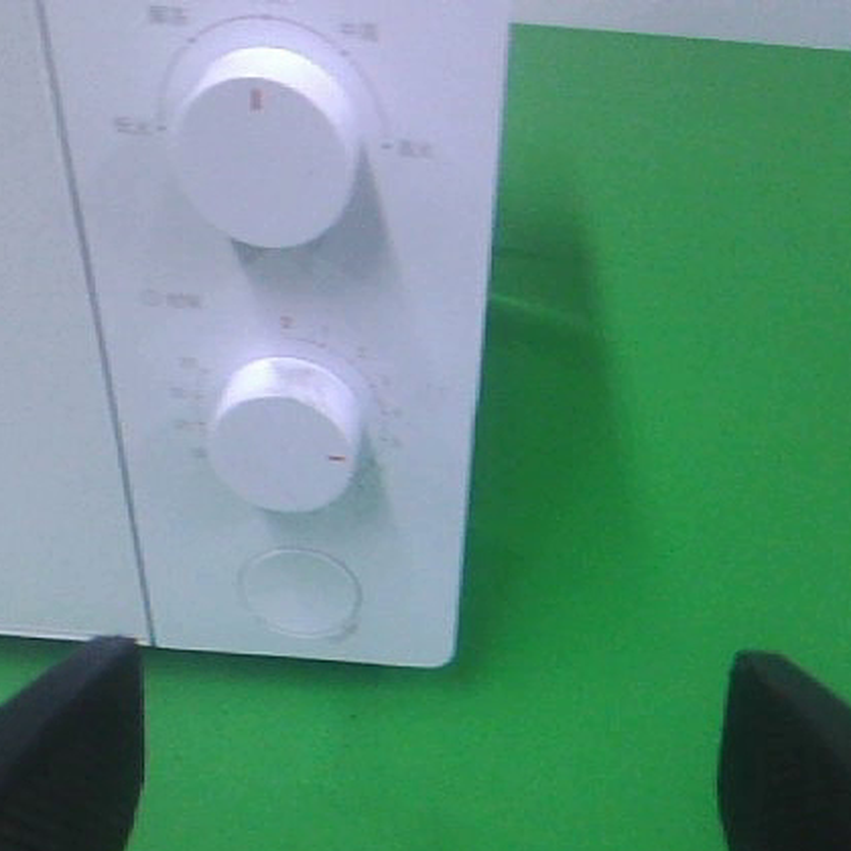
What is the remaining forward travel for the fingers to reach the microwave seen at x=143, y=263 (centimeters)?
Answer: 13.4 cm
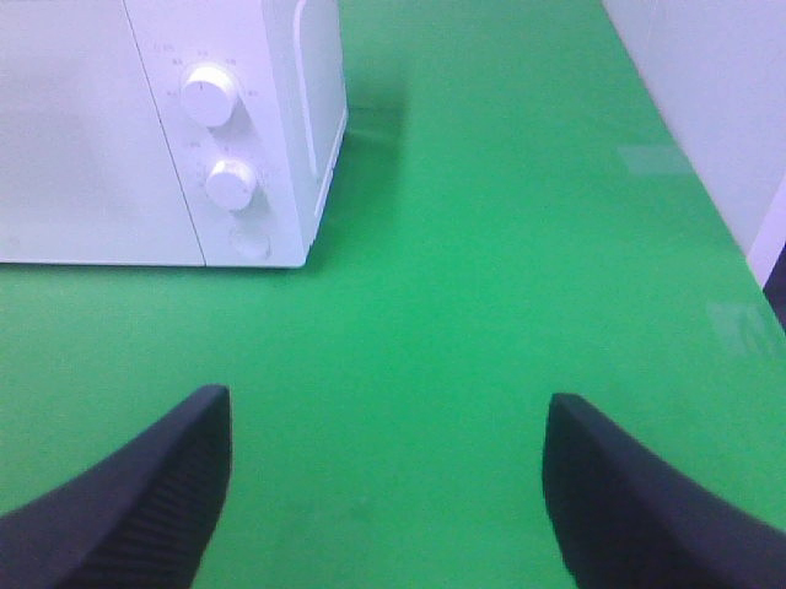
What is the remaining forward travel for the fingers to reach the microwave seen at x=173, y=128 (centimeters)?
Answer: 37.3 cm
